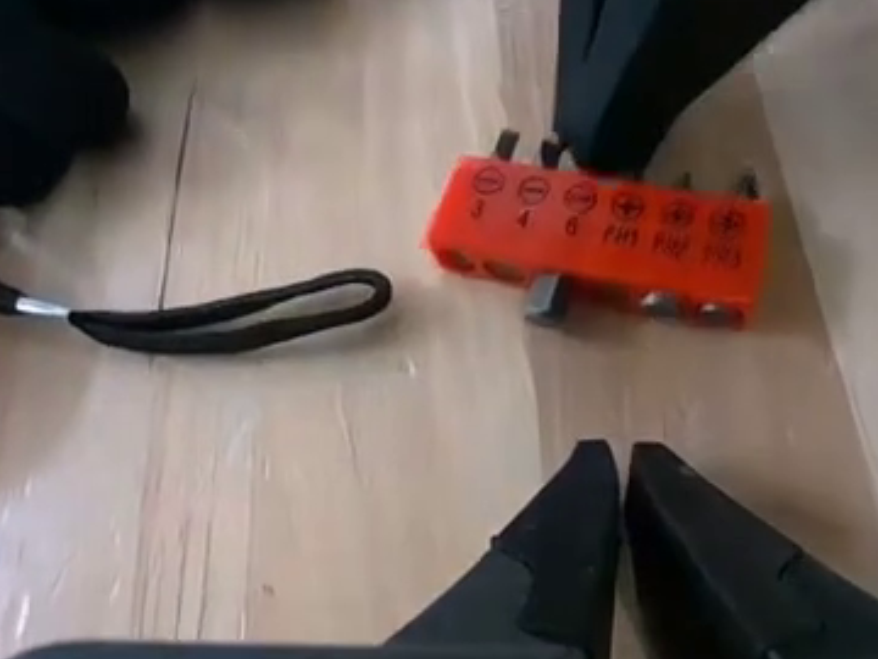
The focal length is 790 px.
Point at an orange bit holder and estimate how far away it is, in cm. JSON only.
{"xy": [645, 242], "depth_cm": 11.4}
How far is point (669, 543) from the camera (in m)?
0.082
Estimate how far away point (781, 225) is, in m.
0.124
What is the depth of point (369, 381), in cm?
12.2
